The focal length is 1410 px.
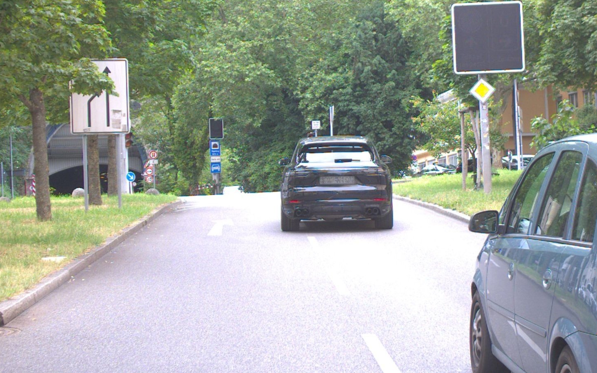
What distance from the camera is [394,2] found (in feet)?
232

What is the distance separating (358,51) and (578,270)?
64.0 meters

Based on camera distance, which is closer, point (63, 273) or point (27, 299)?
point (27, 299)

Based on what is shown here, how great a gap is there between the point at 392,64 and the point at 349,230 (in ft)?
143

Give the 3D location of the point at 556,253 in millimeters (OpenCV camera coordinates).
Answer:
(1302, 338, 7113)

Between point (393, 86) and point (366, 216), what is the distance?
1770 inches

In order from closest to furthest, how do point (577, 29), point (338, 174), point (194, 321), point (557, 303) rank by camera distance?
1. point (557, 303)
2. point (194, 321)
3. point (338, 174)
4. point (577, 29)

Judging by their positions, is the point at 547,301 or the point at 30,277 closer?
the point at 547,301

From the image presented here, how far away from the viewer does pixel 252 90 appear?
71.5m

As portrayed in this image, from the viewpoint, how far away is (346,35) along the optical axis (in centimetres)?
6999

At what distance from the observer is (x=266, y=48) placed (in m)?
71.6

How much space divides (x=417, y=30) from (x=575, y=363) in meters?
61.0

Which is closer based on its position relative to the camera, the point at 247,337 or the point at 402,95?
the point at 247,337

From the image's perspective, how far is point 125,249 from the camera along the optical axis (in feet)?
68.7

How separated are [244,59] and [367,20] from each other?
663cm

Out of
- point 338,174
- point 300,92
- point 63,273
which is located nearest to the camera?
point 63,273

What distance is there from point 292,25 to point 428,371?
60.5 metres

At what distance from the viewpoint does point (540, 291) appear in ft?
23.6

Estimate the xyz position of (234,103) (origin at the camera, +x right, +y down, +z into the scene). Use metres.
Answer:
(-3.27, -4.20, 71.65)

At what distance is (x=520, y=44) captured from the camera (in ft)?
101

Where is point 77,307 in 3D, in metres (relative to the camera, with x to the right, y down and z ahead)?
(-2.10, 1.14, 13.43)

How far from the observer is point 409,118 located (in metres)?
68.3

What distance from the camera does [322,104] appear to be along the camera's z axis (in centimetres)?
6983
